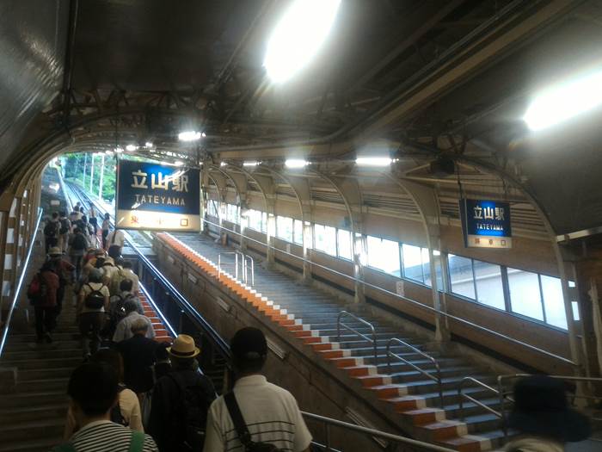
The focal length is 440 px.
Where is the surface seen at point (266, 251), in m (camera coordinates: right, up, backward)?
(-1.60, -1.18, -20.36)

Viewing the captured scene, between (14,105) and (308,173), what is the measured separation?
11.1m

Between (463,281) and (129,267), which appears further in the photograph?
(463,281)

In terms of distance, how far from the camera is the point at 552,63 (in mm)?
5828

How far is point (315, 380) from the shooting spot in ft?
30.5

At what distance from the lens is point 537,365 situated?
9508mm

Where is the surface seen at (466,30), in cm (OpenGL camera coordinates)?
(229, 270, -614)

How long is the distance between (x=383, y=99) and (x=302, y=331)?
5.81 m

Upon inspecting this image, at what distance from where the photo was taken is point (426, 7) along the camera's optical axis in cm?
538

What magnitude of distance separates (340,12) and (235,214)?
19.3 metres

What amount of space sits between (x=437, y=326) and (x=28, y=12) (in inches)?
422

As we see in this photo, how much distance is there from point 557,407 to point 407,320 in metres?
11.2

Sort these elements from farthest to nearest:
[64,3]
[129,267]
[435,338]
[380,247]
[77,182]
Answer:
1. [77,182]
2. [380,247]
3. [435,338]
4. [129,267]
5. [64,3]

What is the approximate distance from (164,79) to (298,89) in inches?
86.9

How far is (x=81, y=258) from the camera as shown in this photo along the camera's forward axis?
11.7 m

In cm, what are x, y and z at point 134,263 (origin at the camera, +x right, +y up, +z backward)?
(-715, -163, -1908)

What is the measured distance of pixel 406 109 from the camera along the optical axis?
653 cm

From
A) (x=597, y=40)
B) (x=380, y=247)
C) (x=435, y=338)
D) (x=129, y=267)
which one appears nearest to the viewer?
(x=597, y=40)

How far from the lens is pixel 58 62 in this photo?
5.32 m

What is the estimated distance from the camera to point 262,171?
18203mm

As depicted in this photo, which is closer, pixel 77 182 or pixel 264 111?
pixel 264 111

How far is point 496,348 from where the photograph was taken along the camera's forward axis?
10383 mm

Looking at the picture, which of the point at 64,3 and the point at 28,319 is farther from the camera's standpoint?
the point at 28,319
